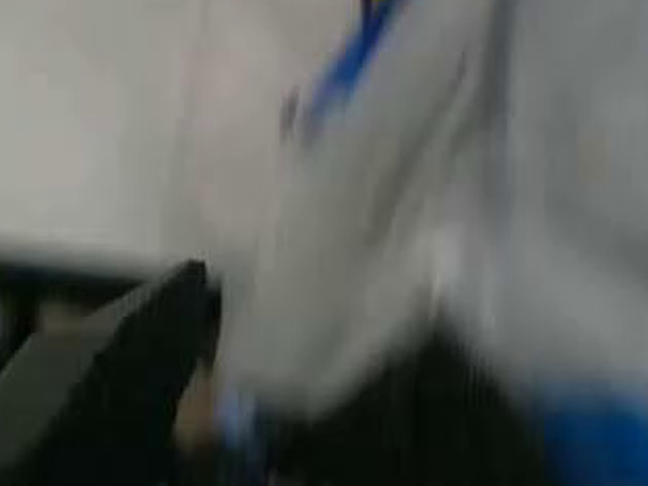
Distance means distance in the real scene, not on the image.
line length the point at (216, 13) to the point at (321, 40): 7 centimetres
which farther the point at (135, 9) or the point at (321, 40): the point at (135, 9)
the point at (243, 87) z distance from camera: 38 centimetres
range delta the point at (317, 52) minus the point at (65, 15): -8 centimetres
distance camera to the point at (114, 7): 44 centimetres
